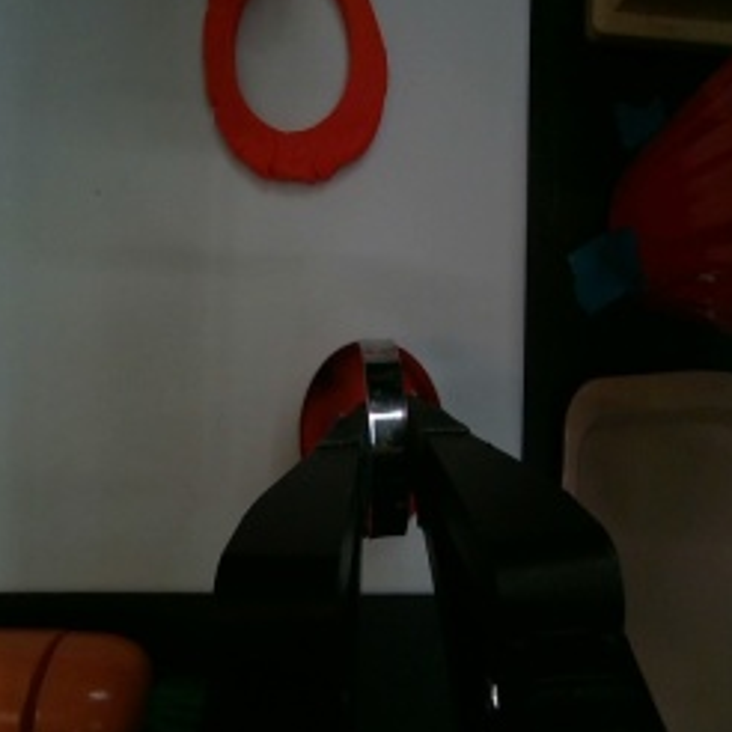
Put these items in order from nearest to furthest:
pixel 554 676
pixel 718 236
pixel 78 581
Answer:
pixel 554 676, pixel 718 236, pixel 78 581

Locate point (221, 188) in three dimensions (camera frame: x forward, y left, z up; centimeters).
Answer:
(19.6, 6.1, 5.6)

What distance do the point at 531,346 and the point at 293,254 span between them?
0.110 meters

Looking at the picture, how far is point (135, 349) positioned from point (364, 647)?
0.447ft

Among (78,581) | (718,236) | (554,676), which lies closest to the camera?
(554,676)

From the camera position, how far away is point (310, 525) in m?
0.081

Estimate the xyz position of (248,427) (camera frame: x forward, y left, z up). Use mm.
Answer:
(196, 50, -19)

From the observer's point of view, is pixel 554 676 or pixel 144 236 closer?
pixel 554 676

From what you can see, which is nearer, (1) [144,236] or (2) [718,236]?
(2) [718,236]

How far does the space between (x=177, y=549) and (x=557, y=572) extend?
167 millimetres

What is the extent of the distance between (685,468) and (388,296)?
0.502 ft

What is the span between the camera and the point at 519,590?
70mm

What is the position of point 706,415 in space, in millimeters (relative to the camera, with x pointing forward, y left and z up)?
(218, -160, -17)

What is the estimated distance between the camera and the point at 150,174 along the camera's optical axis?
0.193m

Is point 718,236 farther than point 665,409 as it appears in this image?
No

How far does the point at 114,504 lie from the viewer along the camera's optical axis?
0.626ft

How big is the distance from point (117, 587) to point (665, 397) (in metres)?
0.249

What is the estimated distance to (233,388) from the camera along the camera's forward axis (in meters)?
0.196

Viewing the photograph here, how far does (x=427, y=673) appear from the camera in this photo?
0.203m

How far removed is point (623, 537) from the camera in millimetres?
215

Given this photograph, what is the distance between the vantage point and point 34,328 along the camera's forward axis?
0.618 ft

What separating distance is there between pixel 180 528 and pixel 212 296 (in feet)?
0.244

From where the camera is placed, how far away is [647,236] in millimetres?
196
